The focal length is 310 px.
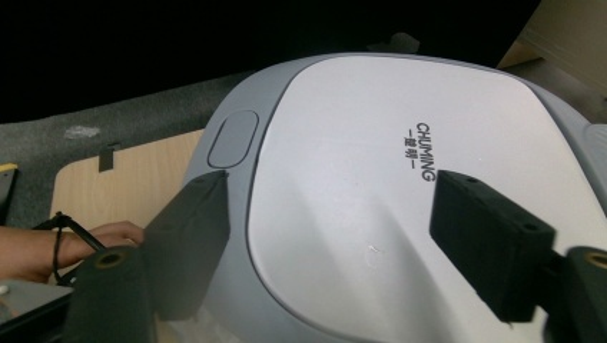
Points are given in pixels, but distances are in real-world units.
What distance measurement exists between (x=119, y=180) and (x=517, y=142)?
488 mm

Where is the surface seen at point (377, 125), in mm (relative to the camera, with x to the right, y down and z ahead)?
(39, -24, 165)

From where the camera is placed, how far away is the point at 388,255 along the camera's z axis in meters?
0.121

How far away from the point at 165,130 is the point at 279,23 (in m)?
0.720

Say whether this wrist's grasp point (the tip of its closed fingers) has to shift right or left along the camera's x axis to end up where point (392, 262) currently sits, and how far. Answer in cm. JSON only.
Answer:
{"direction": "right", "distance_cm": 2.6}

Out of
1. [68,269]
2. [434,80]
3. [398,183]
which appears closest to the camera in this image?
[398,183]

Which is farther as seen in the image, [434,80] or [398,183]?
[434,80]

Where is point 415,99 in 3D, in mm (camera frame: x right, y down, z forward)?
(65, -41, 179)

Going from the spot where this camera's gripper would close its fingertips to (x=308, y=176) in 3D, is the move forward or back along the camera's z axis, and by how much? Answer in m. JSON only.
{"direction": "forward", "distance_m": 0.031}

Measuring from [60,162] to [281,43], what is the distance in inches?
43.78

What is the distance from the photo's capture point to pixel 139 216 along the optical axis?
0.421m

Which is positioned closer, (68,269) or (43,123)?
(68,269)

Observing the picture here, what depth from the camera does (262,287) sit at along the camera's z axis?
4.51 inches

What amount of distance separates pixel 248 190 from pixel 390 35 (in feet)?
5.686

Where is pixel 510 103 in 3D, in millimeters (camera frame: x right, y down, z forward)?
(119, -39, 177)

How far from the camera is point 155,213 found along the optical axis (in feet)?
1.394

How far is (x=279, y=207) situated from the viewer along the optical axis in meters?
0.134

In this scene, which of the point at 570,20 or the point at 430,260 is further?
the point at 570,20

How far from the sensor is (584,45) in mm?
1243

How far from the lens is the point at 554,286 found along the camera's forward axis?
0.205ft

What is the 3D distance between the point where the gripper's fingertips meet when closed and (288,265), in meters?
0.033

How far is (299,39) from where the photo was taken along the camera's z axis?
1.447 m

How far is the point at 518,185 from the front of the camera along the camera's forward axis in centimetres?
14.4

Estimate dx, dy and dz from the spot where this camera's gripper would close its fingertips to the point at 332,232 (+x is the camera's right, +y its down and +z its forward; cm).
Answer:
(0.3, 1.8, 1.4)

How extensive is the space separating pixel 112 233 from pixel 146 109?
144.2cm

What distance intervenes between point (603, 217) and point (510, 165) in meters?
0.040

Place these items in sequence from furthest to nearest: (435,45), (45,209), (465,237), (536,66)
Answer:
1. (536,66)
2. (435,45)
3. (45,209)
4. (465,237)
